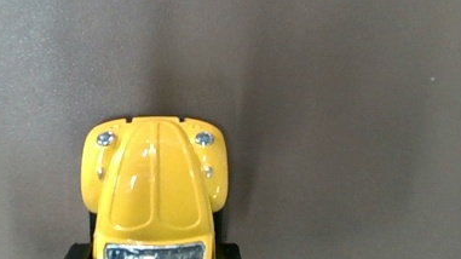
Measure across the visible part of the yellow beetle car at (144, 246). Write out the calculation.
True span ~ 3.6 cm
Opposite edges: (93, 246), (214, 246)
Span in the image = 214 - 93 = 121 px
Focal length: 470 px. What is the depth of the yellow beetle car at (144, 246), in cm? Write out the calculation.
Depth = focal length * true span / span in the image = 470 * 3.6 / 121 = 14.0 cm
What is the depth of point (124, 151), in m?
0.142
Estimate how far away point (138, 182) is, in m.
0.139
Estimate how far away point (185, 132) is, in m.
0.150
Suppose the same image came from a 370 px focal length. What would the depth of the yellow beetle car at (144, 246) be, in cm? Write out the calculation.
Depth = focal length * true span / span in the image = 370 * 3.6 / 121 = 11.0 cm
